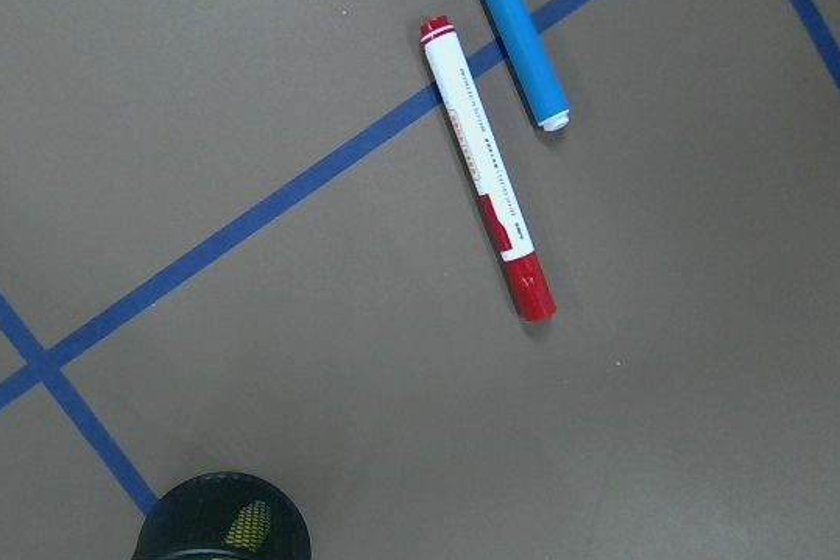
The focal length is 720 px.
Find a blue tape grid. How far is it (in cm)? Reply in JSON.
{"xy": [44, 362], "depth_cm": 32.8}
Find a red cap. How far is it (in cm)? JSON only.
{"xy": [525, 276], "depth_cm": 33.2}
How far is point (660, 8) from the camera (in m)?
0.337
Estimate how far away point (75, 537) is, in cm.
33.7
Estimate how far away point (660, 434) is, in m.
0.358
